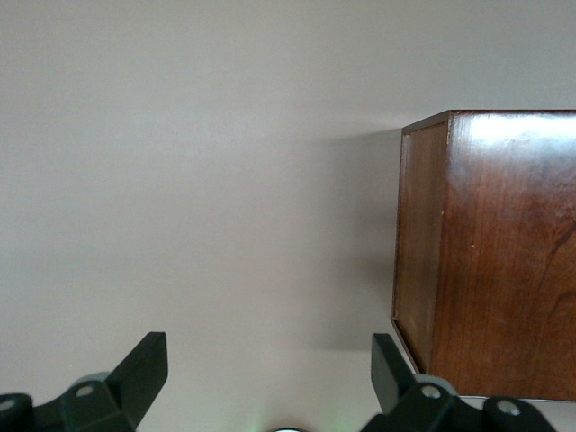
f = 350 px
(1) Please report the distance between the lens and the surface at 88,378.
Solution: 12 cm
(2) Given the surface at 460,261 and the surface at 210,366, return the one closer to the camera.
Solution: the surface at 460,261
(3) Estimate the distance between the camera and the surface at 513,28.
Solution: 55 cm
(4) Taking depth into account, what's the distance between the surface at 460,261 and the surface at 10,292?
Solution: 80 cm
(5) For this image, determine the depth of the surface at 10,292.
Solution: 68 cm
